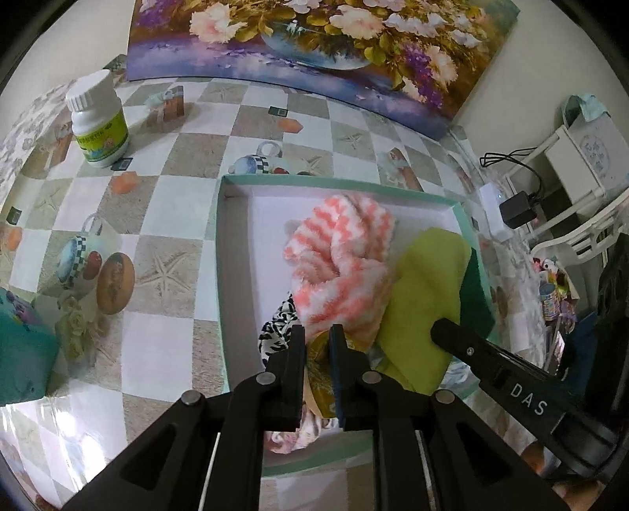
Pixel x=452, y=223 sits 0.287 m from the camera.
The vector from pixel x=201, y=269 to pixel x=132, y=165 has a length of 0.148 m.
Comparing pixel x=210, y=274 with pixel x=435, y=409, the object at greater depth is pixel x=210, y=274.
A straight line from pixel x=210, y=274 to pixel x=435, y=409 would be 0.175 m long.
